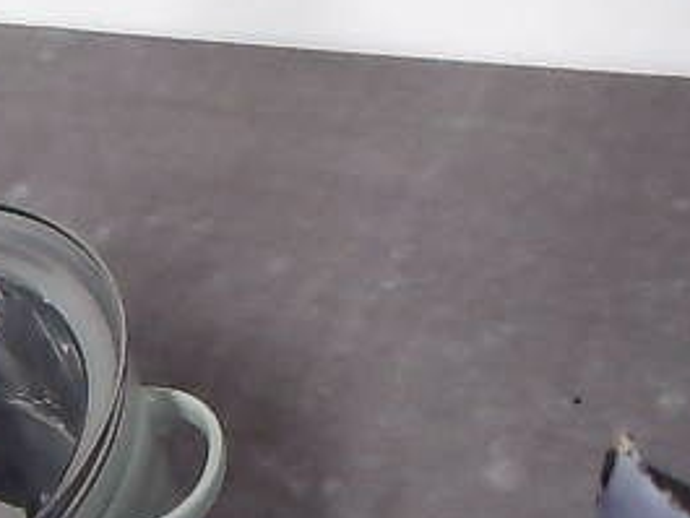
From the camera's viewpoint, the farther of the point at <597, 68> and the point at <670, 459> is the point at <597, 68>.
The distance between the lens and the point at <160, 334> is 25 inches.
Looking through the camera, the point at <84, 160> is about 30 inches away.
